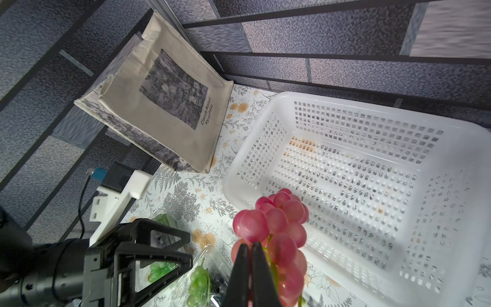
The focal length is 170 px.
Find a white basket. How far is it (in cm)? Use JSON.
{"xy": [319, 102], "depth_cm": 35.3}
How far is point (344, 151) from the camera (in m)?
0.386
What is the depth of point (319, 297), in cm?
30.5
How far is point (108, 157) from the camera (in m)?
0.574
